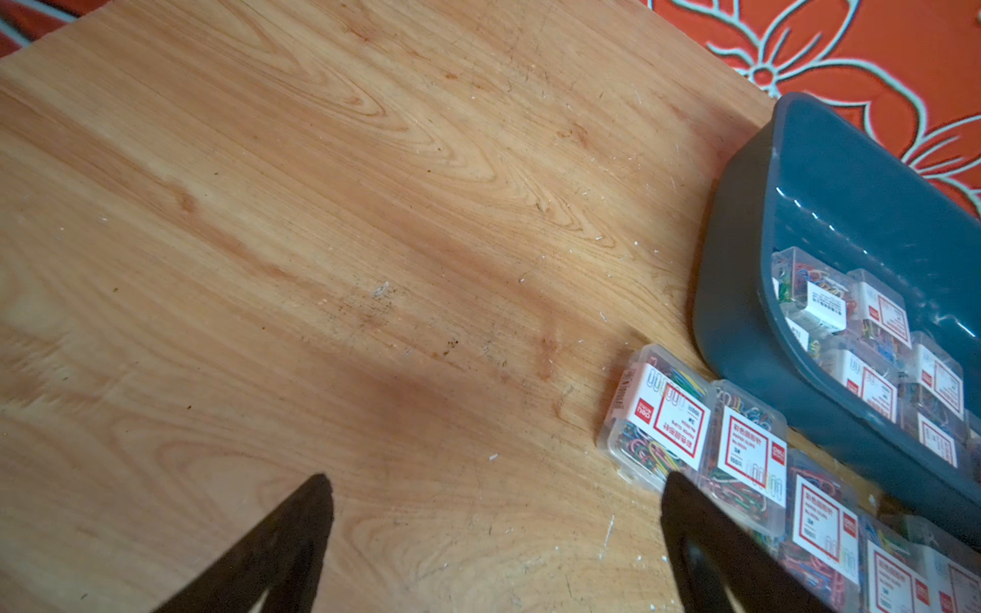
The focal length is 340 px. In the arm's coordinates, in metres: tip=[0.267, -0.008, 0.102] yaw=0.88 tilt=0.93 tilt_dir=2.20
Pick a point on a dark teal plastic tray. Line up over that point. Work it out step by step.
Dark teal plastic tray: at (744, 276)
Going straight down, the gripper lands at: (441, 477)
Offset right in the picture: about 0.159 m
Offset up in the picture: about 0.098 m
Picture right, in the arm's axes = (cos(yaw), sin(yaw)) = (cos(0.88), sin(0.88)) = (0.637, 0.771)
Picture up, in the arm's axes = (-sin(yaw), cos(yaw)) = (-0.771, 0.637)
Move = offset right * picture right + offset up * picture up = 0.159 * (0.637, 0.771) + 0.098 * (-0.771, 0.637) = (0.026, 0.185) m
Goal = tip + move = (0.267, -0.008) + (0.026, 0.185) = (0.293, 0.177) m
Length of the move = sqrt(0.026^2 + 0.185^2) = 0.187 m
Lined up already (within 0.02 m)? 0.187 >= 0.02, so no
